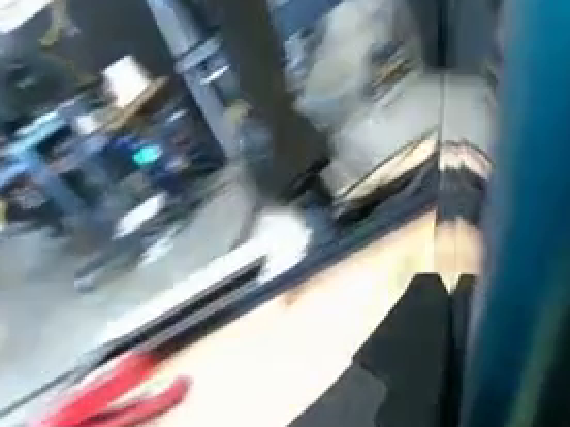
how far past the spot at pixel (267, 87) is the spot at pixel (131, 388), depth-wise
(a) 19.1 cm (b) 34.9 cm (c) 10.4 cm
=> a
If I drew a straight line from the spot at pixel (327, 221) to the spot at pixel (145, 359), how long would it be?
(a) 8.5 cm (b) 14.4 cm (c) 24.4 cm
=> c
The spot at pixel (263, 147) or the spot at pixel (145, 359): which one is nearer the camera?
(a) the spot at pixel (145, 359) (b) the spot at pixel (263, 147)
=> b
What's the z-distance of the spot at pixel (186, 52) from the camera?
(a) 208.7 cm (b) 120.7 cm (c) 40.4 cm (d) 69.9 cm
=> b
